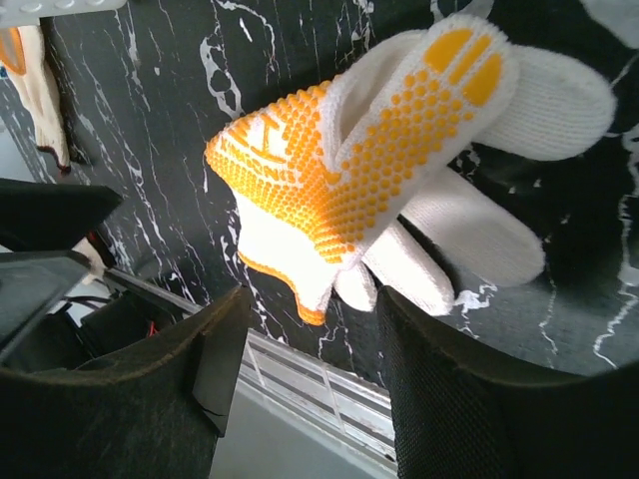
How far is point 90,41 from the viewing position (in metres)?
0.278

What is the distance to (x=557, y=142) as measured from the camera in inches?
4.33

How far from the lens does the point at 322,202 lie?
15.6 centimetres

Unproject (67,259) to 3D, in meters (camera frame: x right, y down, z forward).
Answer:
(-0.110, 0.007, 0.169)

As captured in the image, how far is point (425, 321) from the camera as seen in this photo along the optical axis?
104 millimetres

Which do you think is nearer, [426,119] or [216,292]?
[426,119]

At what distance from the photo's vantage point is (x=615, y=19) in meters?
0.096

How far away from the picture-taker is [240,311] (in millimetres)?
134

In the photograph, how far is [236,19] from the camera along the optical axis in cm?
17.7

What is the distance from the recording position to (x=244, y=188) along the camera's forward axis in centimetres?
19.2

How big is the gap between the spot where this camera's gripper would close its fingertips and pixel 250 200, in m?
0.073

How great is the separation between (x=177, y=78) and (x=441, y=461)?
23.2 cm

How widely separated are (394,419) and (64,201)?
20.2 centimetres

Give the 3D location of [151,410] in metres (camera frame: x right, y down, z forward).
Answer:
(-0.028, 0.028, 0.065)

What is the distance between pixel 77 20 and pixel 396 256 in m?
0.287

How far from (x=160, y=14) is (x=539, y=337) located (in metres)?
0.244

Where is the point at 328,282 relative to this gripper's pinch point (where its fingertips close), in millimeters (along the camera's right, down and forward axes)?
(7, -1, 37)

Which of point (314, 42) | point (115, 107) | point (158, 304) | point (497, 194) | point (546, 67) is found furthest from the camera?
point (158, 304)

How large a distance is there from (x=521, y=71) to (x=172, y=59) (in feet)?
0.623

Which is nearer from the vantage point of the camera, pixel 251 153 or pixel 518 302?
pixel 518 302

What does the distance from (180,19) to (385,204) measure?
0.157 metres

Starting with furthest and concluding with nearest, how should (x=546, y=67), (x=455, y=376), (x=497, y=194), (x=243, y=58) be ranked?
1. (x=243, y=58)
2. (x=497, y=194)
3. (x=546, y=67)
4. (x=455, y=376)

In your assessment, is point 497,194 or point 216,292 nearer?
point 497,194

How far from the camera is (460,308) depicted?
0.167 meters

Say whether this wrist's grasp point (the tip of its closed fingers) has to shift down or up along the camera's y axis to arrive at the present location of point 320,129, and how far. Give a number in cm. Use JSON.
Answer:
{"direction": "up", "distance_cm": 5.9}

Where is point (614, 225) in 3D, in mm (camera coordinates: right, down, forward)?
(88, -6, 115)

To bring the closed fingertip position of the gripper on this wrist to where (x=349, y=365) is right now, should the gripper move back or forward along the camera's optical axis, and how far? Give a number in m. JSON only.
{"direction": "forward", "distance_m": 0.095}
